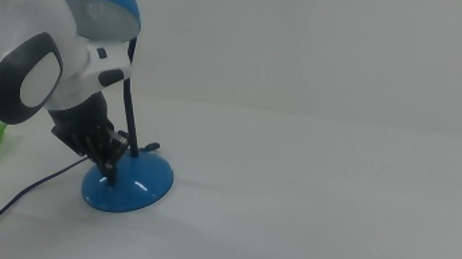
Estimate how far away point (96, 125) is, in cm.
106.7
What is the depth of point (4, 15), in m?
0.90
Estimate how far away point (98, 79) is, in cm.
101.6
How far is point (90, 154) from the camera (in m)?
1.14
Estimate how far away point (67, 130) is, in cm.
106.5
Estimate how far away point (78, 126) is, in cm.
105.6
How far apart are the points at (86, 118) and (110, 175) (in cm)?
14.6
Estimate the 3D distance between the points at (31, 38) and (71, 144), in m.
0.26
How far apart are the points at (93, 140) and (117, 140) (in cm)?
3.4
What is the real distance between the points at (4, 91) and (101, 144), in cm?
23.9
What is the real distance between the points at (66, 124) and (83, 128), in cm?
2.3
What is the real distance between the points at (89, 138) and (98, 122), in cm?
3.6
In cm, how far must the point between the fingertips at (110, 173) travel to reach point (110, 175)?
1.3
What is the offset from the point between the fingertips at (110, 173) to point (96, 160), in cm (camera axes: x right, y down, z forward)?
-1.7, -2.1, -3.6
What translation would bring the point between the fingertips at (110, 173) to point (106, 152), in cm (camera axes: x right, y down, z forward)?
-0.2, -3.2, -4.0
